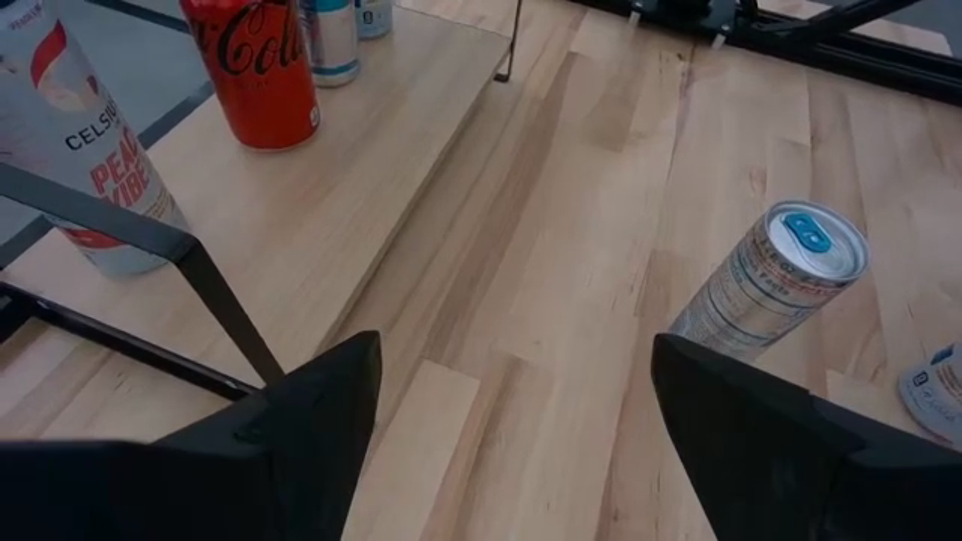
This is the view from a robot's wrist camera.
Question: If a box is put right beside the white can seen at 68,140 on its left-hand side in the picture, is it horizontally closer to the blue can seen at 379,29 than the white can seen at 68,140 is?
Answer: no

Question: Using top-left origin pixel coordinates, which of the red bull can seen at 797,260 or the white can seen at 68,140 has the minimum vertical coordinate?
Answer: the white can

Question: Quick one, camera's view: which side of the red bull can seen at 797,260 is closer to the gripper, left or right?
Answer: left

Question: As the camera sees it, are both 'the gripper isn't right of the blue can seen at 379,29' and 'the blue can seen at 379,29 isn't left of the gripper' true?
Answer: no

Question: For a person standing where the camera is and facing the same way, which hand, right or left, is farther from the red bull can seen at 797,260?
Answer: left

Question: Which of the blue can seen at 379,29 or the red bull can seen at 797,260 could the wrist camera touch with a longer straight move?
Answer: the blue can

